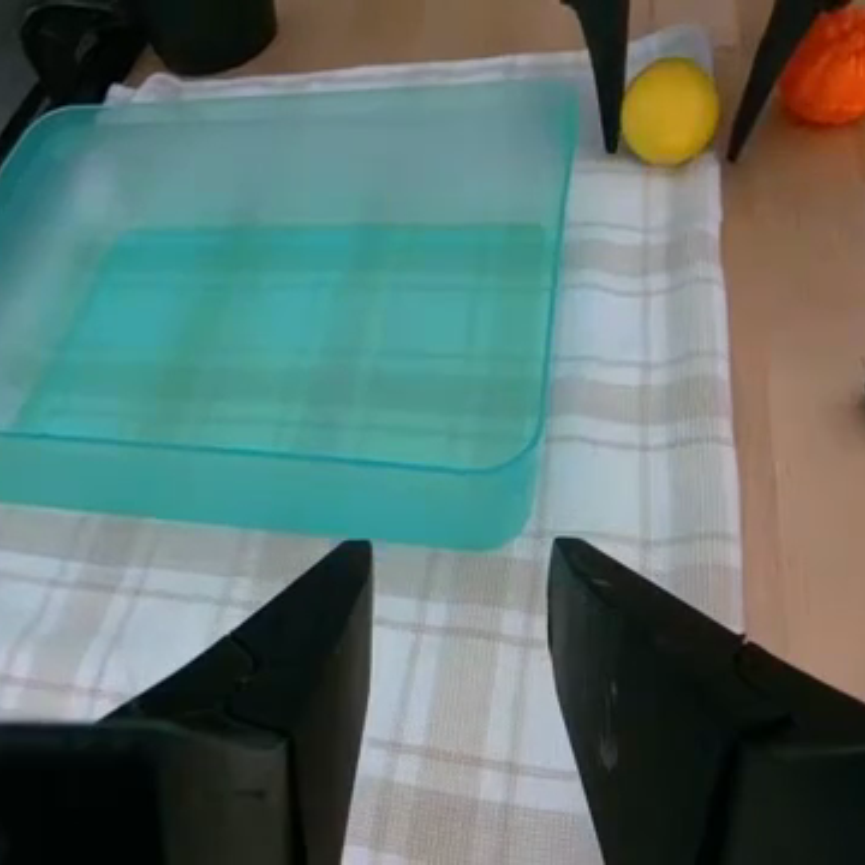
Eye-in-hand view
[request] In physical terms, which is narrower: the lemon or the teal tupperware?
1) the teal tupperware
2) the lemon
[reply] 2)
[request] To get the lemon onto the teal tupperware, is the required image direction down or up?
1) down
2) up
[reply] 1)
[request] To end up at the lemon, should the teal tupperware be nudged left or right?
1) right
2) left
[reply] 1)
